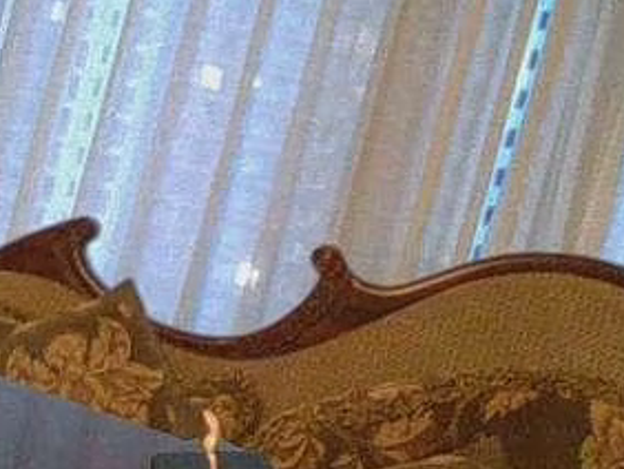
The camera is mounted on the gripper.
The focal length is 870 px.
<question>What's the distance to the surface at (14, 89) from the camera position?</question>
<answer>Looking through the camera, the surface at (14, 89) is about 2.56m away.</answer>
<question>How far is the surface at (78, 47) beyond the surface at (85, 350) as seen from the camera?</question>
<answer>Along the depth axis, the surface at (78, 47) lies beyond the surface at (85, 350) by 1.02m.</answer>
<question>Looking at this photo, what's the depth of the surface at (390, 297)?</question>
<answer>The distance from the camera to the surface at (390, 297) is 1.81m.</answer>
<question>From the camera, how far is the surface at (240, 290)?</question>
<answer>The image puts the surface at (240, 290) at a depth of 2.45m.</answer>
<question>Say how far the surface at (14, 89) is from the surface at (78, 47).</question>
<answer>The surface at (78, 47) lies at a distance from the surface at (14, 89) of about 0.24m.</answer>
<question>distance between the surface at (390, 297) and the surface at (492, 16)?</question>
<answer>The estimated distance from the surface at (492, 16) to the surface at (390, 297) is 0.97m.</answer>
